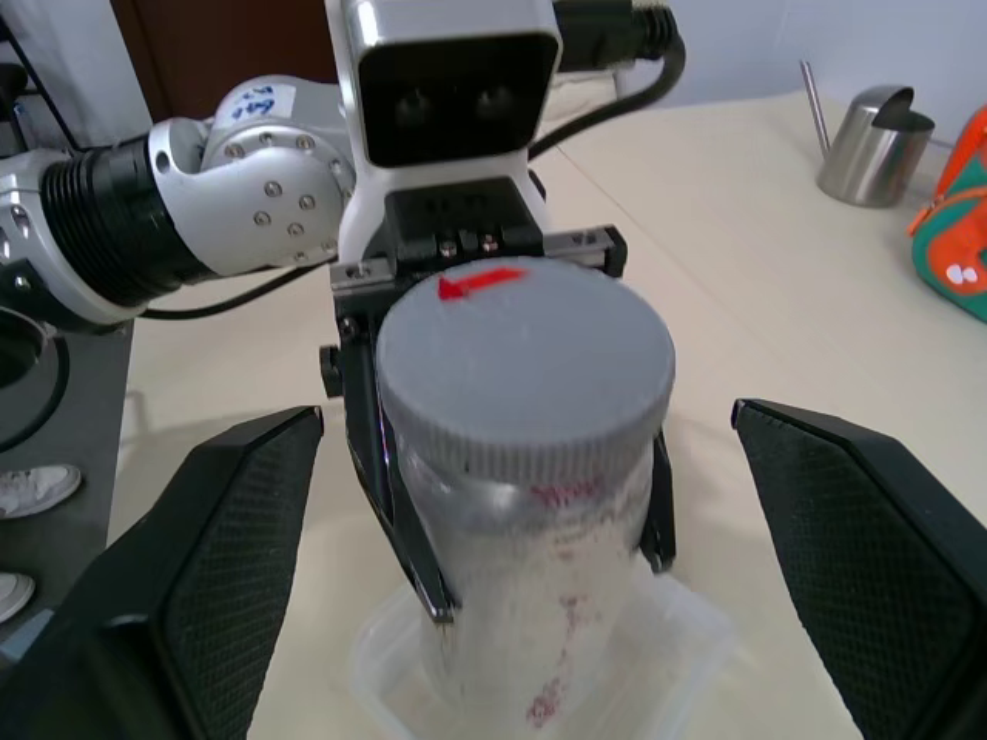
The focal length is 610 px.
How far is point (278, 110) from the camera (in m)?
0.21
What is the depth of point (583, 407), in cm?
8.9
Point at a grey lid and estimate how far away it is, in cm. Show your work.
Location: (532, 378)
Endpoints: (378, 370), (673, 370)
Size in the image = 673 - 378 = 295 px
Actual size ~ 4.7 cm
Depth = focal length * actual size / size in the image = 610 * 4.7 / 295 = 9.7 cm
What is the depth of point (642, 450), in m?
0.10
